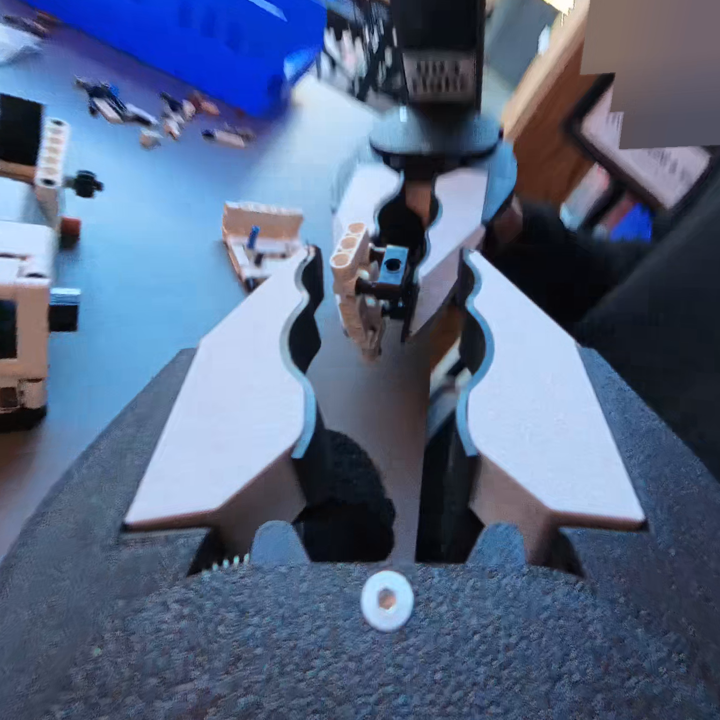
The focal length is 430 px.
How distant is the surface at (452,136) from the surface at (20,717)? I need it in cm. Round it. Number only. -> 24
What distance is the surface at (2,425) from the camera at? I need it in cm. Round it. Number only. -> 17
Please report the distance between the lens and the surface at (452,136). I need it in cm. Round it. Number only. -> 22
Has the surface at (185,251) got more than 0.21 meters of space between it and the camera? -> yep
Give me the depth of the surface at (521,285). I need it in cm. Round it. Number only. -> 33
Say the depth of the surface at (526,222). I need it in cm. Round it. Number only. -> 30
